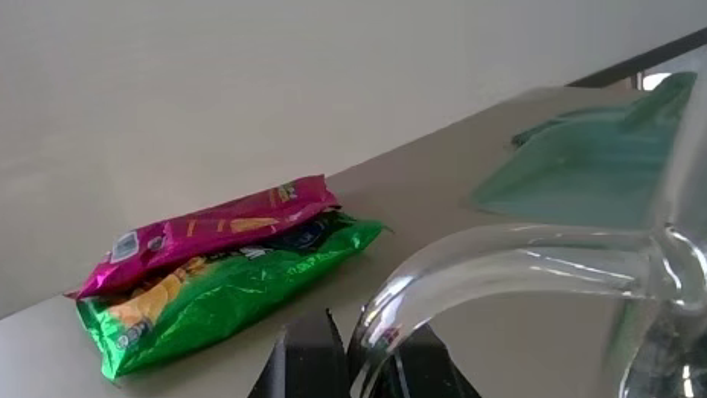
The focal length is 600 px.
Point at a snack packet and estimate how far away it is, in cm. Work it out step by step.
Pixel: (189, 308)
Endpoints: (95, 340), (375, 237)
Span in the image = √((375 − 95)² + (340 − 237)²) = 298 px
Real span ≈ 19.7 cm
Distance = focal length × real span / span in the image = 600 × 19.7 / 298 = 39.7 cm
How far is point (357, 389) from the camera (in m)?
0.08
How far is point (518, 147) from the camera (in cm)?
55.3
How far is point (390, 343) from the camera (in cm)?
7.9
